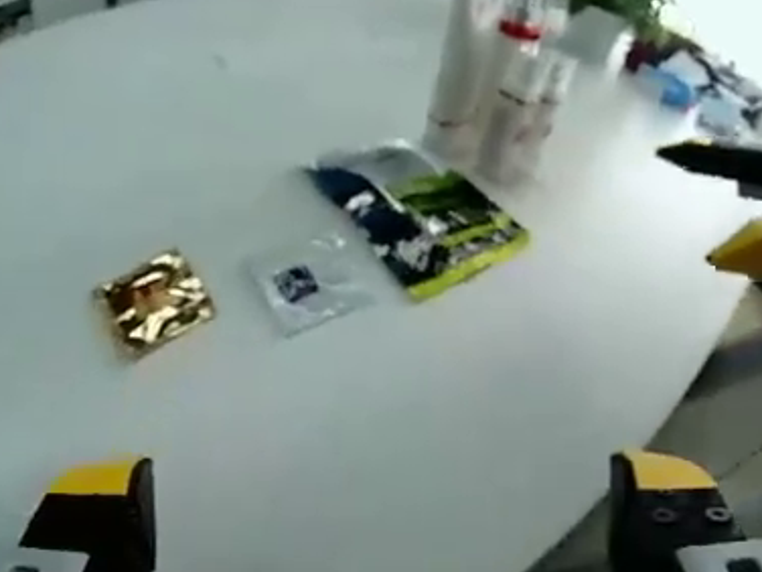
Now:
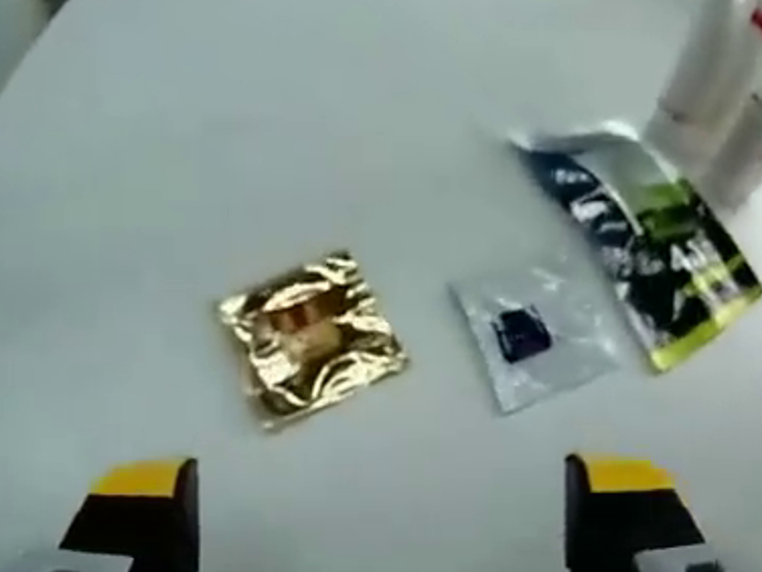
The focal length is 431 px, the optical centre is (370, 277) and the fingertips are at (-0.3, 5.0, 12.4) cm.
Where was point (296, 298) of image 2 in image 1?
[144, 280]
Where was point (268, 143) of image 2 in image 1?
[127, 186]
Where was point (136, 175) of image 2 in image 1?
[35, 217]
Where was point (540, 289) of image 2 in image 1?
[313, 255]
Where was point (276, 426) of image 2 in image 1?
[130, 361]
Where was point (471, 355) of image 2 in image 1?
[260, 304]
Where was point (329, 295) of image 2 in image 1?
[165, 277]
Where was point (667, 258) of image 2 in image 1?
[425, 224]
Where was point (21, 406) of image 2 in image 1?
out of view
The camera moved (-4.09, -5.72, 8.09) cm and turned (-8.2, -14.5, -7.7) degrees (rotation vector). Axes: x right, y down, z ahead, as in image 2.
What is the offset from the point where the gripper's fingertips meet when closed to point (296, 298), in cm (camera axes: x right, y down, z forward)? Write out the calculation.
Match in image 1: (144, 280)
Lens distortion: significant, but it mostly cancels in the depth
Without the rotation = (144, 280) rotated by (8.2, 14.5, 7.7) degrees = (272, 199)
Disparity in y = 199 - 298 = -99 px
Pixels from centre = 199 - 277 = -78 px
Depth = (focal length * move down - pixels from centre * move ahead) / disparity = (431 * (-5.72) - (-78) * 8.09) / (-99) = (-2465.32 - (-631.02)) / (-99) = -1834.3 / (-99) = 18.5 cm
Right of the camera = (x - centre x) * depth / focal length = (296 - 370) * 18.5 / 431 = -3.2 cm
Down from the camera = (y - centre y) * depth / focal length = (298 - 277) * 18.5 / 431 = 0.9 cm
Offset = (right, down, depth) - fingertips = (-3.2, 0.9, 18.5) - (-0.3, 5.0, 12.4) = (-2.9, -4.1, 6.1) cm
Between the fingers? no
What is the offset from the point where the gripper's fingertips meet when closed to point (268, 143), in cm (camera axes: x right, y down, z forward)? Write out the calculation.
Match in image 1: (127, 186)
Lens distortion: too large to triangulate
Depth by eye ~ 23.7 cm
Right of the camera ~ -5.9 cm
Down from the camera ~ -7.8 cm
Offset = (right, down, depth) - fingertips = (-5.9, -7.8, 23.7) - (-0.3, 5.0, 12.4) = (-5.6, -12.8, 11.3) cm
Between the fingers? no
